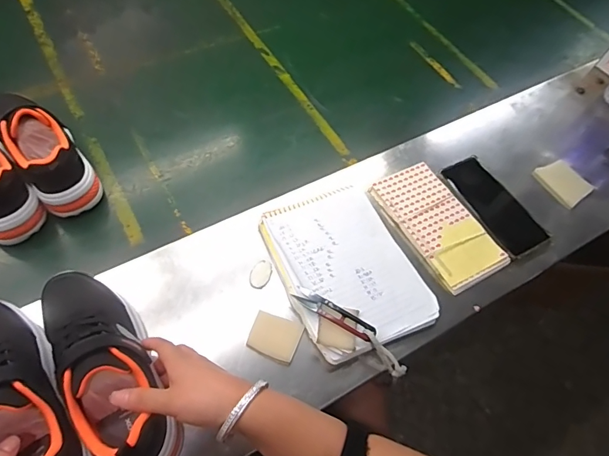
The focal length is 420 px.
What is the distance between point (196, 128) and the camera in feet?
2.245

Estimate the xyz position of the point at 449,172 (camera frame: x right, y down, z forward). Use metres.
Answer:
(0.212, -0.081, 0.654)

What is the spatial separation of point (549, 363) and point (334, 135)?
112.6cm

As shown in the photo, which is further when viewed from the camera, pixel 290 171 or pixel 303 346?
pixel 290 171

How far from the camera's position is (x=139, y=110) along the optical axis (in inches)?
26.97

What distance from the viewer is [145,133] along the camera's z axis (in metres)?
0.663

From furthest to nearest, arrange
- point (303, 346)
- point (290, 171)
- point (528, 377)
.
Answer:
point (528, 377) → point (290, 171) → point (303, 346)

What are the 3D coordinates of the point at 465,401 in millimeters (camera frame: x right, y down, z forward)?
(478, 522, 1283)

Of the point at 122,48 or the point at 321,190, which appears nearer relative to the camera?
the point at 321,190

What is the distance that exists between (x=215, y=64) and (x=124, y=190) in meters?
0.316

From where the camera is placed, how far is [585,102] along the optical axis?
85.2cm

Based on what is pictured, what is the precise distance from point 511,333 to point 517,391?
174 millimetres

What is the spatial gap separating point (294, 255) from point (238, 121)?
28.8 cm

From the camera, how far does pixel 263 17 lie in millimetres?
864

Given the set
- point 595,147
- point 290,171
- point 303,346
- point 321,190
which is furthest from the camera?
point 595,147

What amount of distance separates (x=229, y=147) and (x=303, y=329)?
0.334m

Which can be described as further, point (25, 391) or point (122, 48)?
point (122, 48)

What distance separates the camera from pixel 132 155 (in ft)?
2.067

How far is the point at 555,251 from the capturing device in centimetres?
61.9

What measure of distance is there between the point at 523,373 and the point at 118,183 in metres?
1.300

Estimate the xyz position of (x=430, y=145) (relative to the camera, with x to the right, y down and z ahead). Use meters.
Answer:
(0.195, -0.128, 0.692)

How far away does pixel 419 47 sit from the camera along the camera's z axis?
0.874m

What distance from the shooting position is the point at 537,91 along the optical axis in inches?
31.72
